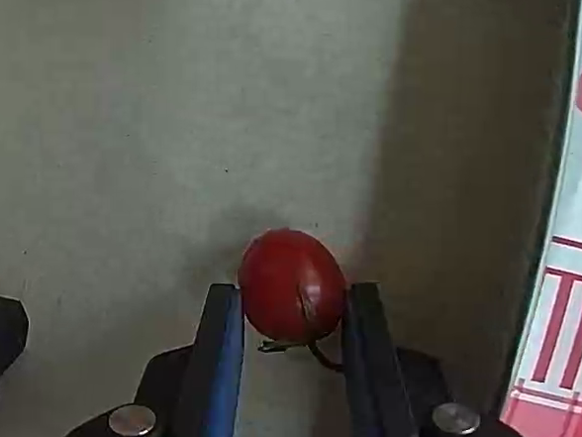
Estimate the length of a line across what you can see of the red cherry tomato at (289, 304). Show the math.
True size ≈ 2.4 cm
Edge pixels: (284, 349), (298, 230)
Apparent size = sqrt((298 - 284)^2 + (349 - 230)^2) = 120 px
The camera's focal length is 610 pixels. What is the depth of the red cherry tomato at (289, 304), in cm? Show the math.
Depth = focal length * true size / apparent size = 610 * 2.4 / 120 = 12.2 cm
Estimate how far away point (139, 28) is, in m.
0.160
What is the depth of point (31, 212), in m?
0.162
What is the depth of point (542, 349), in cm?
11.6
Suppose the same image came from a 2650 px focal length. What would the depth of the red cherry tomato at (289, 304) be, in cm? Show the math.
Depth = focal length * true size / apparent size = 2650 * 2.4 / 120 = 53.0 cm
